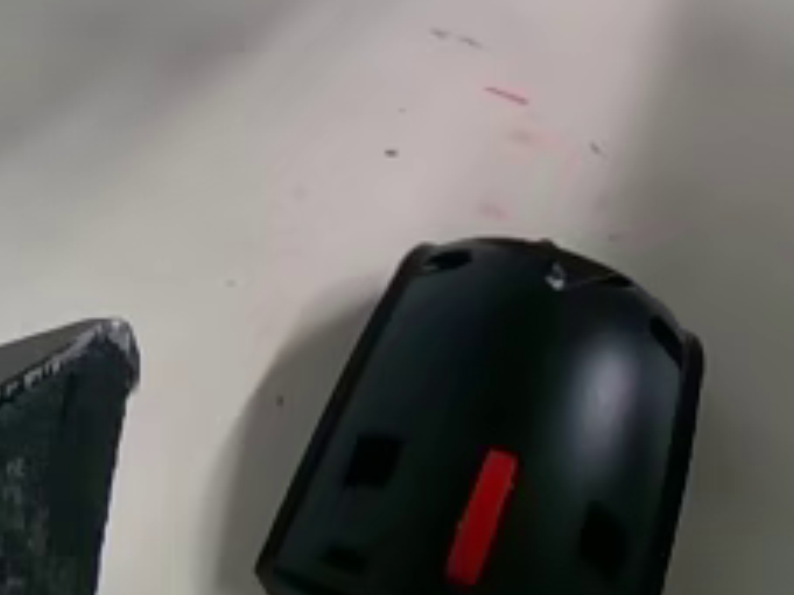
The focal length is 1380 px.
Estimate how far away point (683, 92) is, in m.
0.368
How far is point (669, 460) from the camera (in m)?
0.221
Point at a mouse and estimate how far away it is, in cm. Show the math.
Pixel: (487, 491)
Endpoints: (332, 392), (677, 530)
Size in pixels = √((677 − 332)² + (530 − 392)²) = 372 px
True size ≈ 5.7 cm
Depth = focal length × true size ÷ size in pixels = 1380 × 5.7 ÷ 372 = 21.1 cm
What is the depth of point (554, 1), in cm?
39.5
